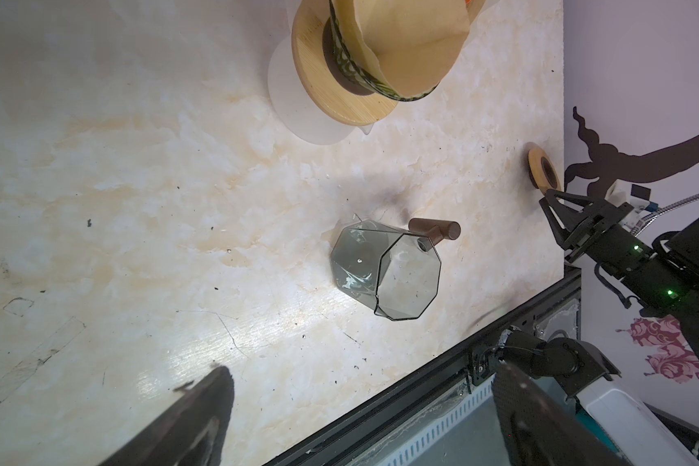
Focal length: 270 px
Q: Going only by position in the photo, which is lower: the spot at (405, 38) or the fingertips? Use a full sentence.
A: In the photo, the fingertips appear lower than the spot at (405, 38).
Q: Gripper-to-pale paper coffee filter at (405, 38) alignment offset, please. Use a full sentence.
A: The alignment correction needed for the pale paper coffee filter at (405, 38) in the gripper frame is 0.036 m right and 0.115 m up.
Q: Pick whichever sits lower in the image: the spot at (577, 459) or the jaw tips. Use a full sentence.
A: In the image, the spot at (577, 459) appears lower than the jaw tips.
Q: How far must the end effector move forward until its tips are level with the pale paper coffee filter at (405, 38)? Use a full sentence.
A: Projected onto the approach axis, the distance from the fingertips to the pale paper coffee filter at (405, 38) comes to 0.184 m.
